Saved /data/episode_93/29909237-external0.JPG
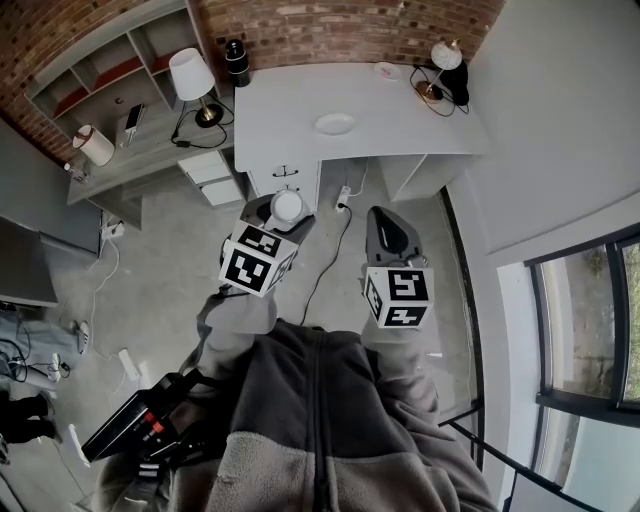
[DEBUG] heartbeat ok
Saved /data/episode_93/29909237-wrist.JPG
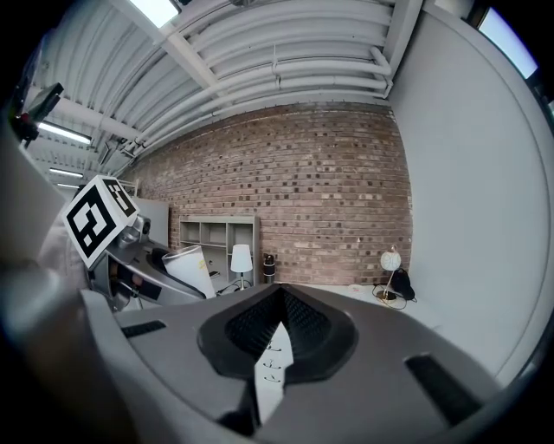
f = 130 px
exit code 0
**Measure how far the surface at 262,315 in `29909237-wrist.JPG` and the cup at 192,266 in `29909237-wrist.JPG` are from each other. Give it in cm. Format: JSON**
{"result_cm": 11.2}

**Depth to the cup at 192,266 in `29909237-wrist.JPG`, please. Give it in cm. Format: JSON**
{"result_cm": 13.8}

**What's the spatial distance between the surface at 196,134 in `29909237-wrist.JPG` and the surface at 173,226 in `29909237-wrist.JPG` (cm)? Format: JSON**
{"result_cm": 124.0}

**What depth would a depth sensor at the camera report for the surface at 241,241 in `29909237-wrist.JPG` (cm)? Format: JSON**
{"result_cm": 116.3}

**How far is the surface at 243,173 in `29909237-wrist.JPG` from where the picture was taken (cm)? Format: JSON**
{"result_cm": 118.6}

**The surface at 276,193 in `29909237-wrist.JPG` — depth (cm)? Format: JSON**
{"result_cm": 111.3}

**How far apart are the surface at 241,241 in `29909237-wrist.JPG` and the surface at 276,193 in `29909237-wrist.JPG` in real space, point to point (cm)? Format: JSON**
{"result_cm": 53.0}

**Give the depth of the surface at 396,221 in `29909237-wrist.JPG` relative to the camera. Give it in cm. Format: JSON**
{"result_cm": 88.5}

